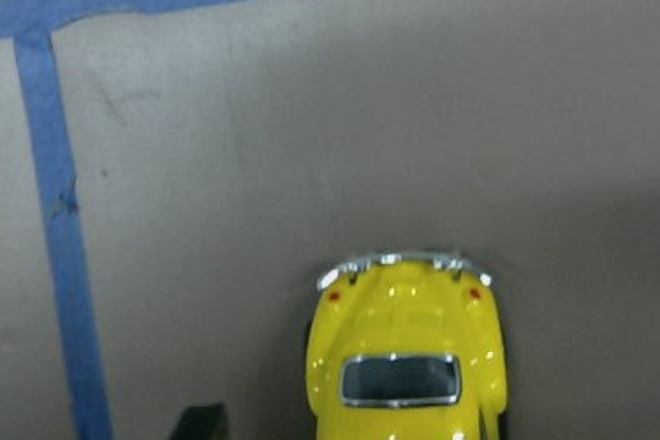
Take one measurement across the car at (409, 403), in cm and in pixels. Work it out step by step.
True size ~ 4.6 cm
Opposite edges: (308, 403), (505, 403)
Size in pixels = 505 - 308 = 197 px
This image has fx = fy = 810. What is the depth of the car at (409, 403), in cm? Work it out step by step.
Depth = focal length * true size / size in pixels = 810 * 4.6 / 197 = 18.9 cm
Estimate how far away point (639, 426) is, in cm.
21.8
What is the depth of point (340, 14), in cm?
21.7
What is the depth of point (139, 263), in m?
0.224
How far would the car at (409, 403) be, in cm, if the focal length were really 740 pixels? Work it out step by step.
Depth = focal length * true size / size in pixels = 740 * 4.6 / 197 = 17.3 cm
